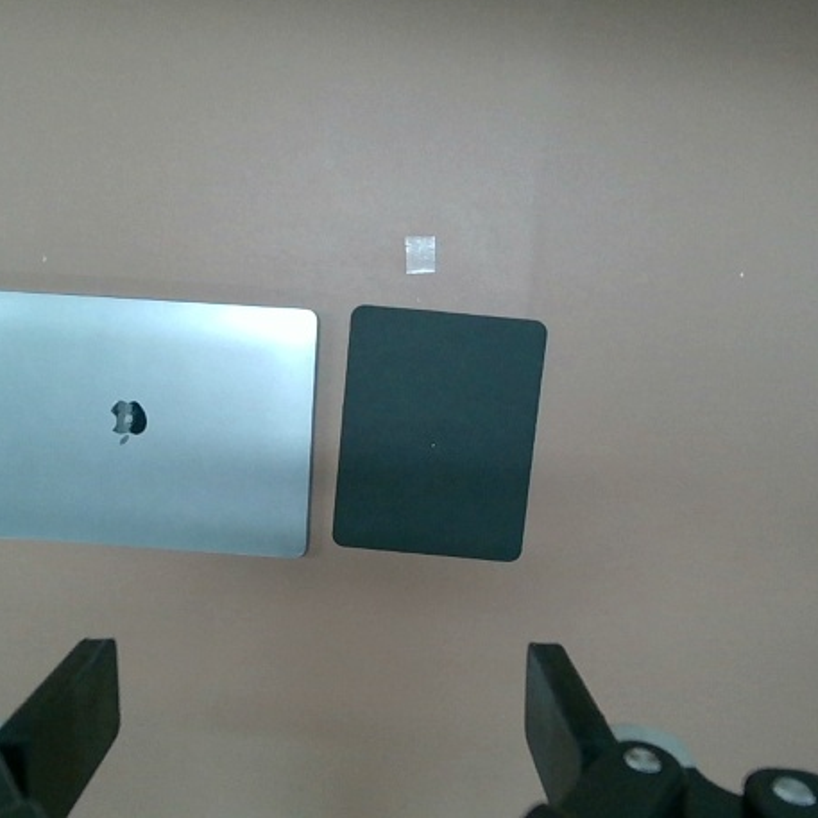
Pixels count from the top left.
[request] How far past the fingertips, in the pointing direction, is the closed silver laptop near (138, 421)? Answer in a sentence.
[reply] Measured along the approach axis, the fingertips are short of the closed silver laptop near (138, 421) by 411 millimetres.
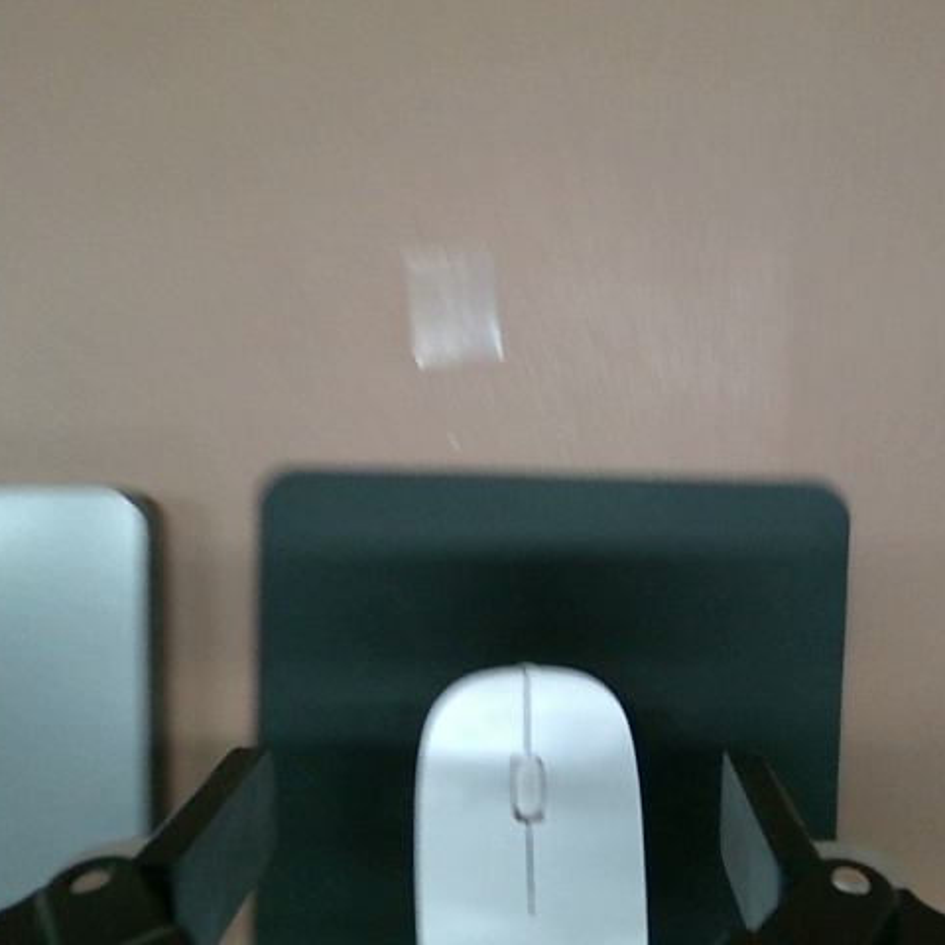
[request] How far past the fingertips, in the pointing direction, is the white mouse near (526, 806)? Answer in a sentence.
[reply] Measured along the approach axis, the fingertips are short of the white mouse near (526, 806) by 23 millimetres.
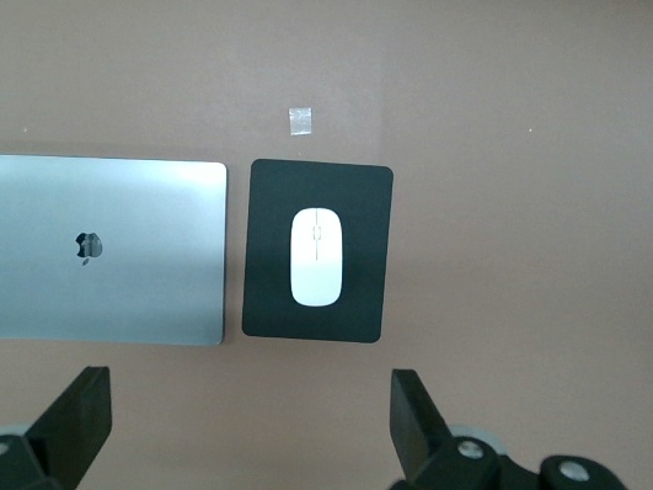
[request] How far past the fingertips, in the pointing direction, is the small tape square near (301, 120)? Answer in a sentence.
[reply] Measured along the approach axis, the fingertips are short of the small tape square near (301, 120) by 385 millimetres.
